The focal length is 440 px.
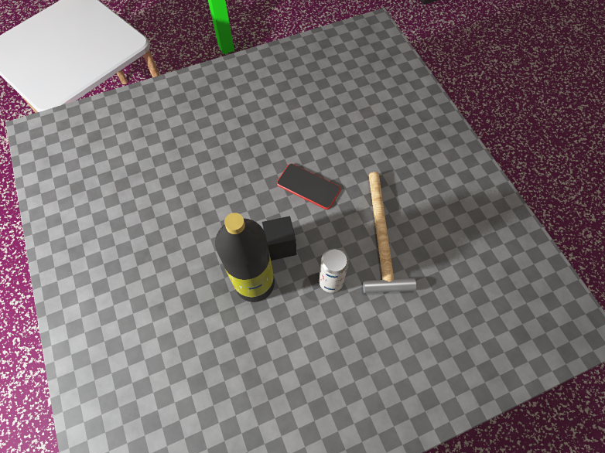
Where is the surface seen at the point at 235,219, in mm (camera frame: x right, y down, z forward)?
(-104, -11, 677)

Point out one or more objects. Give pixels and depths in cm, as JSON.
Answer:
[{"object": "phone", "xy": [309, 186], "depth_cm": 105.0}, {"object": "box", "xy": [280, 237], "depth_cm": 90.4}, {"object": "bottle", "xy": [245, 257], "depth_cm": 72.0}, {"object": "hammer", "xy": [384, 248], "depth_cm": 96.3}]

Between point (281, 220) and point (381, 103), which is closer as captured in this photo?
point (281, 220)

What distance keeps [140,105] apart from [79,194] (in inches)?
11.50

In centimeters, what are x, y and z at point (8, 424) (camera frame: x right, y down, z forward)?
(-95.5, 64.4, 141.8)

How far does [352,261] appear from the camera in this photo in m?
0.977

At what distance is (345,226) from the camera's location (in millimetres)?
1015

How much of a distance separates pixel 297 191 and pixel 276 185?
56mm

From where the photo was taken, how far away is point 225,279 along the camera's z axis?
96.1 centimetres

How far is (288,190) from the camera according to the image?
1048mm

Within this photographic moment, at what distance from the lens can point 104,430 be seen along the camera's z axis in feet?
2.737

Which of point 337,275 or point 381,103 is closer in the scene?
point 337,275

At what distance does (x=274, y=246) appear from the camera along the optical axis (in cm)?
90.8

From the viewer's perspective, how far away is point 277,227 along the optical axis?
914 millimetres

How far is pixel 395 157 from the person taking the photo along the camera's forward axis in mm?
1095

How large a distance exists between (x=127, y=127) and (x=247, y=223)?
61.8 centimetres

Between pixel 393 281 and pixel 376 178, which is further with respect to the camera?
pixel 376 178

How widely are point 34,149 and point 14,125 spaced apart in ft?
0.344
